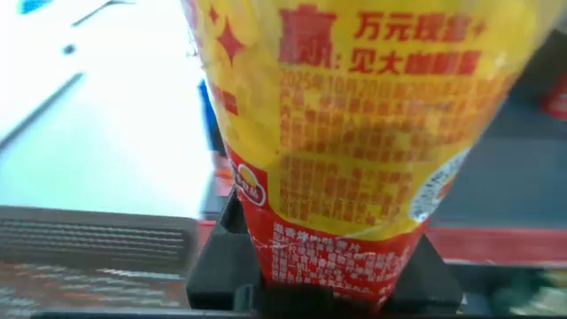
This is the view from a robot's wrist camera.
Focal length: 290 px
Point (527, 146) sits 0.409 m from the camera.
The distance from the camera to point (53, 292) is 0.368 m.
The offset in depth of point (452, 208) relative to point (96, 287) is -0.054 m.
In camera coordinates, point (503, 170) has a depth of 0.369 m.
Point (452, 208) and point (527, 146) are 0.195 m apart.
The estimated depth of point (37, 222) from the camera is 0.359 m.
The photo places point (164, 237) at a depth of 0.354 m.
